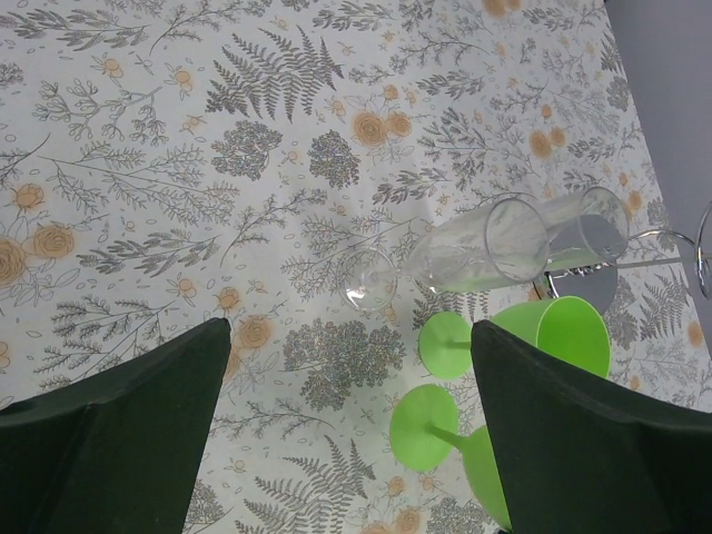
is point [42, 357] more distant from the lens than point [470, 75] no
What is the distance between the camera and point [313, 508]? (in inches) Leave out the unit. 15.8
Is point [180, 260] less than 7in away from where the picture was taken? no
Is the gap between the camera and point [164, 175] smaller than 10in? no
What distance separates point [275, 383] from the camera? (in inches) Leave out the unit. 15.8
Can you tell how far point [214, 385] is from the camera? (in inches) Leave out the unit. 5.3
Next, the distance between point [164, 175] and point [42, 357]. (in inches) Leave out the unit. 6.9
